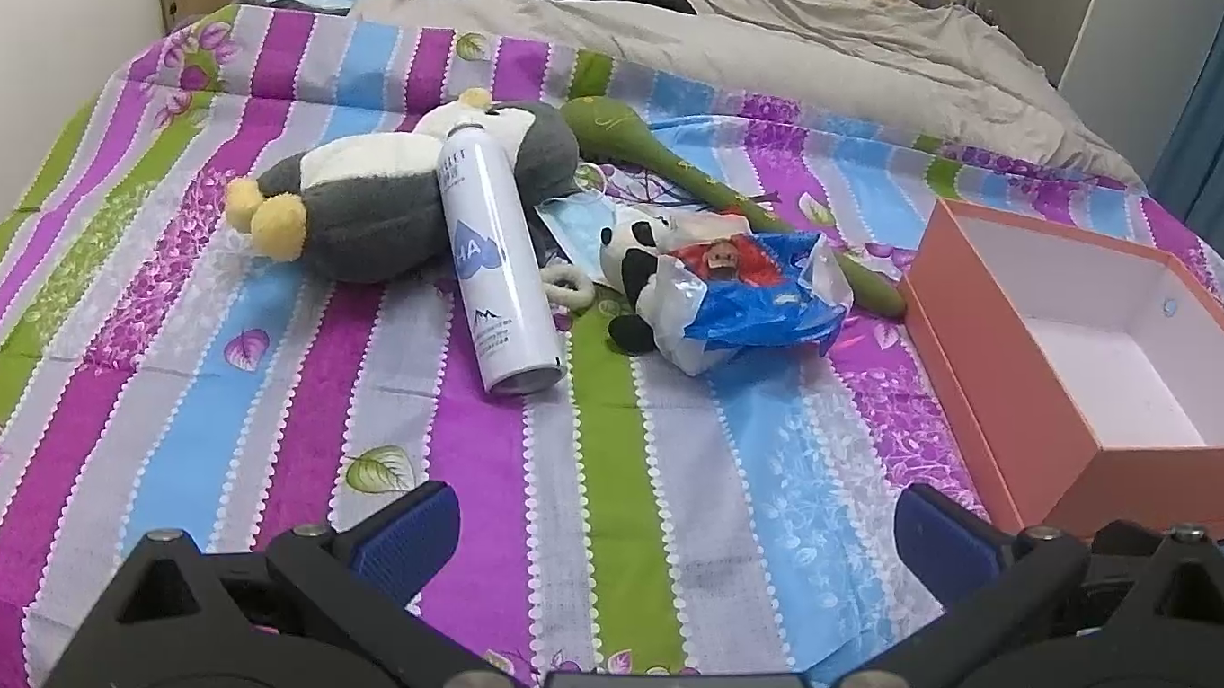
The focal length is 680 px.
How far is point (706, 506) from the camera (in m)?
0.431
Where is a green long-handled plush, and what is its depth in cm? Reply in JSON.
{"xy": [607, 127], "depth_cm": 74.9}
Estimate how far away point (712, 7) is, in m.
1.138
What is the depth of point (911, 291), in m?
0.622
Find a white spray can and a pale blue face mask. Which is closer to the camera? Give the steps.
White spray can: at (502, 294), depth ≈ 46.6 cm
Pale blue face mask: at (578, 216), depth ≈ 63.8 cm
Comparison: 46.6 < 63.8
Answer: white spray can
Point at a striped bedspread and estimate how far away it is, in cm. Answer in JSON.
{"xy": [647, 516], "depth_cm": 41.7}
